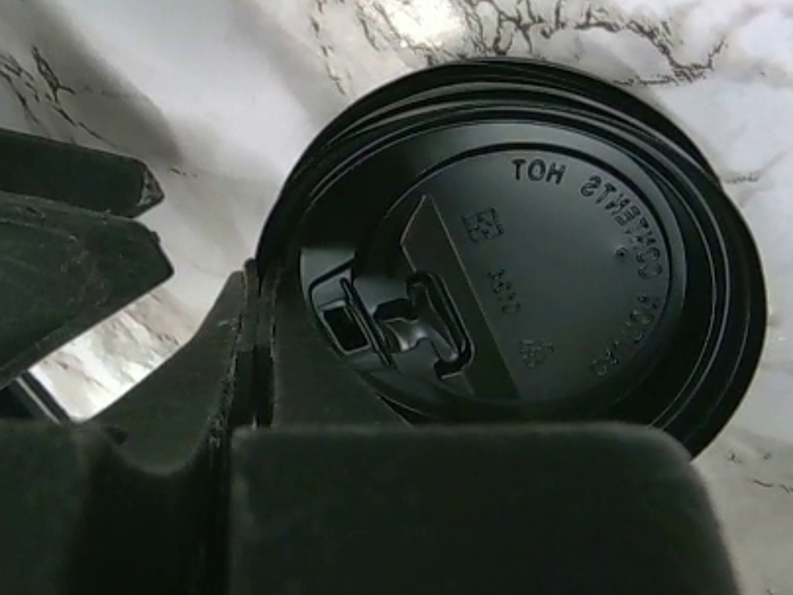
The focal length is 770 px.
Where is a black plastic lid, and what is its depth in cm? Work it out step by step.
Pixel: (503, 238)
Edge pixels: (272, 218), (760, 272)
Apparent span = sqrt((760 - 272)^2 + (272 - 218)^2) = 491 px
Physical span: about 9.0 cm
Distance from the camera = focal length * physical span / apparent span = 770 * 9.0 / 491 = 14.1 cm
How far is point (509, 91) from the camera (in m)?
0.14
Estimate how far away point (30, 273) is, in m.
0.14
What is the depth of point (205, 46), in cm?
19.6
